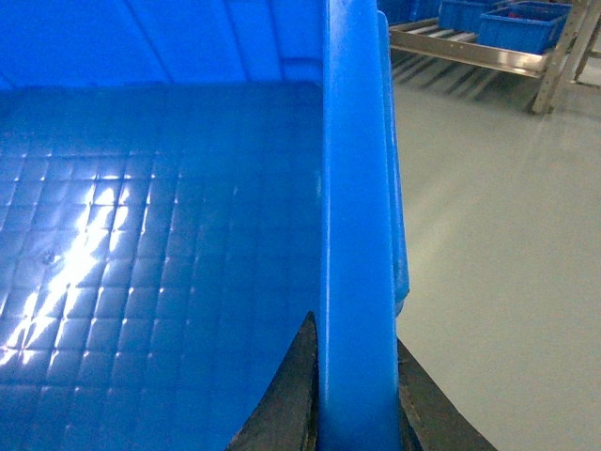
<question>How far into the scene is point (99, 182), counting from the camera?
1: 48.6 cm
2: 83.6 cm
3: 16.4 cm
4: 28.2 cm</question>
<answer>4</answer>
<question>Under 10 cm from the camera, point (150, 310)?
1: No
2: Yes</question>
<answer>1</answer>
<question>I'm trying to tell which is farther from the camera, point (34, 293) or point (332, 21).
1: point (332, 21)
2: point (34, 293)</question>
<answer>2</answer>
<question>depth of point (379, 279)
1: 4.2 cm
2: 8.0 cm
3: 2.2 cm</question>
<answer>2</answer>
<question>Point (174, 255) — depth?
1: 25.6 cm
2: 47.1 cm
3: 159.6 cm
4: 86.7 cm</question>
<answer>1</answer>
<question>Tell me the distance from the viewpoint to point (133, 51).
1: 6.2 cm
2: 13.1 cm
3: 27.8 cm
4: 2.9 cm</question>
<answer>3</answer>
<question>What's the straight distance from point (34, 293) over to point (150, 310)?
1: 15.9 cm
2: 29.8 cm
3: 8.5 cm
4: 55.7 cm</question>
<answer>3</answer>
